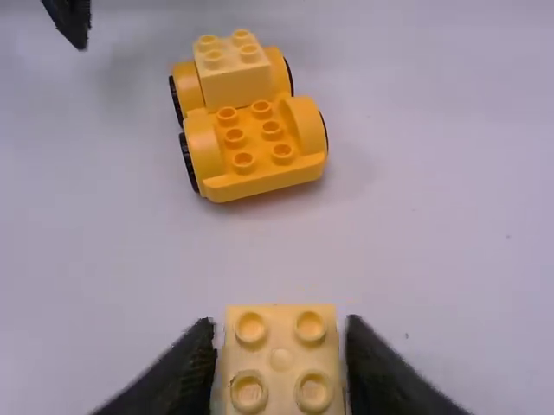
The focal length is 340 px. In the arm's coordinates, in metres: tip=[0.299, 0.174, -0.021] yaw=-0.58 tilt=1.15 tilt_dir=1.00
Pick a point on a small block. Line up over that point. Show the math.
Small block: at (281, 380)
Spot straight below the gripper: (280, 337)
Gap right in the picture: about 0.000 m
Gap up in the picture: about -0.012 m
Picture right, in the arm's axes = (cos(yaw), sin(yaw)) = (cos(-0.58), sin(-0.58)) = (0.836, -0.548)
Picture up, in the arm's axes = (-sin(yaw), cos(yaw)) = (0.548, 0.836)
Move = gap right * picture right + gap up * picture up = 0.000 * (0.836, -0.548) + (-0.012) * (0.548, 0.836) = (-0.007, -0.010) m
New position = tip + move = (0.299, 0.174) + (-0.007, -0.010) = (0.292, 0.164) m
Length of the move = sqrt((-0.007)^2 + (-0.010)^2) = 0.012 m
Lined up to begin with (within 0.02 m)? 0.012 < 0.02, so yes
